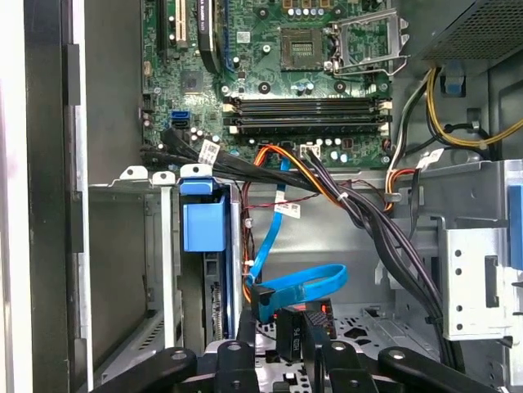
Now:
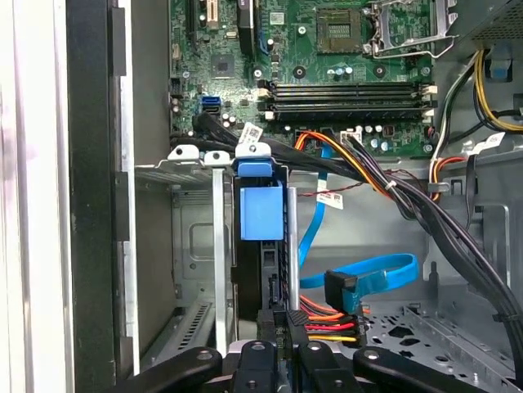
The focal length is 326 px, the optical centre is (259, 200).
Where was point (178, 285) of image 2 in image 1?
[151, 289]
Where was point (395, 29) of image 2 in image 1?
[354, 47]
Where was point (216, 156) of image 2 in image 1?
[163, 176]
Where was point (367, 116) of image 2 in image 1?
[326, 130]
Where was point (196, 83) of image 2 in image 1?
[167, 99]
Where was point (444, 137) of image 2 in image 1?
[400, 149]
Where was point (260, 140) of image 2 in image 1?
[218, 155]
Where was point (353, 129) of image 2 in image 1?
[313, 143]
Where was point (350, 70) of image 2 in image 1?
[311, 86]
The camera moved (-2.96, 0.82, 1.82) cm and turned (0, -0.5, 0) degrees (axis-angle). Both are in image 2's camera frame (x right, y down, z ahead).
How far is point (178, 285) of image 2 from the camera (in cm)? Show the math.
Same point in image 1: (151, 289)
Lens distortion: small
Corrected for the turn = (151, 289) rotated by (0, 0.5, 0) degrees = (154, 289)
Parallax in x = 154 - 178 = -24 px
Pixels from centre = 154 - 259 = -105 px
Depth = (focal length × move right - pixels from centre × move ahead) / parallax = (326 × (-2.96) - (-105) × 1.82) / (-24) = (-964.96 - (-191.1)) / (-24) = -773.86 / (-24) = 32.2 cm
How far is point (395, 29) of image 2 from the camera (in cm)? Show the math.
Same point in image 1: (354, 47)
Lens distortion: small
Corrected for the turn = (354, 47) rotated by (0, 0.5, 0) degrees = (357, 47)
Parallax in x = 357 - 395 = -38 px
Pixels from centre = 357 - 259 = 98 px
Depth = (focal length × move right - pixels from centre × move ahead) / parallax = (326 × (-2.96) - 98 × 1.82) / (-38) = (-964.96 - 178.36) / (-38) = -1143.32 / (-38) = 30.1 cm
